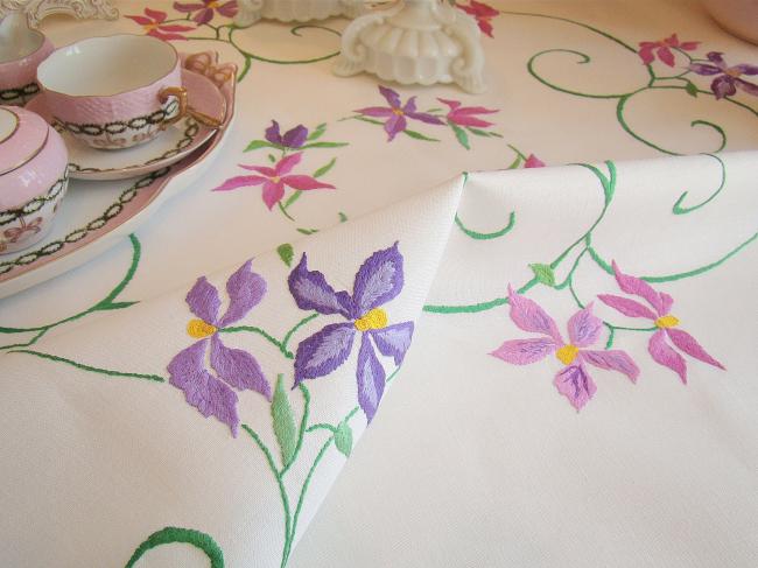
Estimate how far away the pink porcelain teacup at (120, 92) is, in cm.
42.2
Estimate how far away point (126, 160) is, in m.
0.427
